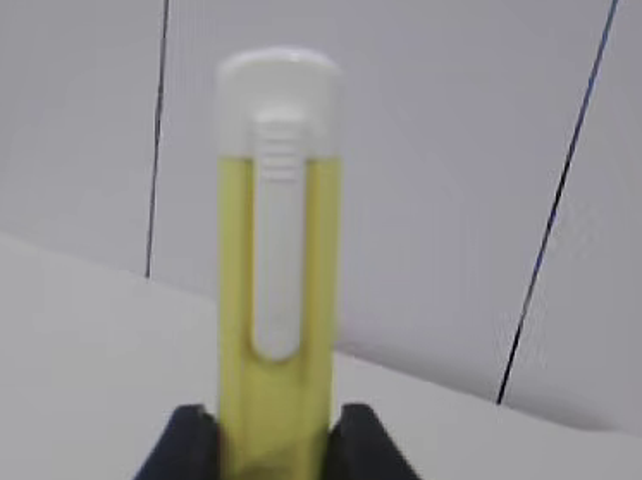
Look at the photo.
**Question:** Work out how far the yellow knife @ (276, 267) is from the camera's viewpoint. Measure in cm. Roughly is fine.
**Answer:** The camera is 10 cm from the yellow knife @ (276, 267).

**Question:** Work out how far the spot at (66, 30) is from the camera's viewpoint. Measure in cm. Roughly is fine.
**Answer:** The camera is 87 cm from the spot at (66, 30).

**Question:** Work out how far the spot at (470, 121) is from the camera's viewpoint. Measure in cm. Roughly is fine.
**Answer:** The camera is 77 cm from the spot at (470, 121).

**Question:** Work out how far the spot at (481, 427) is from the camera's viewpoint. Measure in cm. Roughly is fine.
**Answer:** The camera is 80 cm from the spot at (481, 427).

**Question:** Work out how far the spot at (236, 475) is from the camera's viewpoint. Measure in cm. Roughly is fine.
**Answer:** The camera is 11 cm from the spot at (236, 475).

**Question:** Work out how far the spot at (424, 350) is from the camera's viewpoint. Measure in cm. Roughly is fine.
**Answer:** The camera is 87 cm from the spot at (424, 350).

